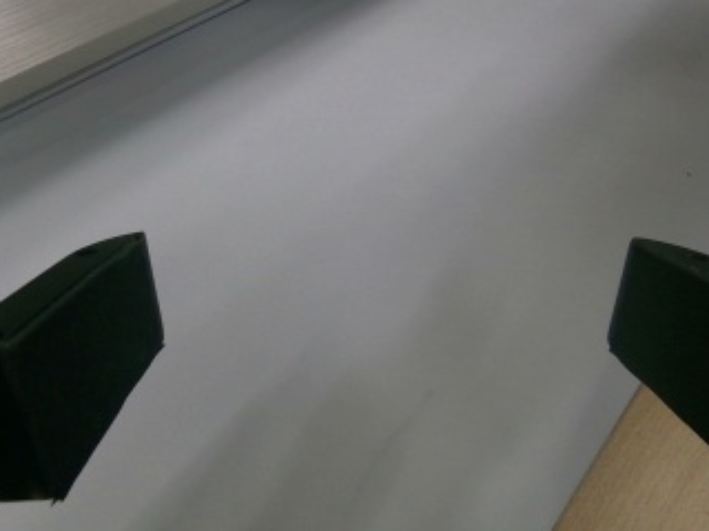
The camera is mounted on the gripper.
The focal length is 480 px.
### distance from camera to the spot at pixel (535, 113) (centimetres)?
21.2 centimetres

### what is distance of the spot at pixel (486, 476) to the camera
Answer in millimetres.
129 millimetres

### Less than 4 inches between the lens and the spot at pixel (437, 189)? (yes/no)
no

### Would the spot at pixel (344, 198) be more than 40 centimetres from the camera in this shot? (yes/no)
no

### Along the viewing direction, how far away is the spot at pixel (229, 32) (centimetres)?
23.3 centimetres

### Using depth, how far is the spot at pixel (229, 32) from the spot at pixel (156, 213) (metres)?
0.114 metres

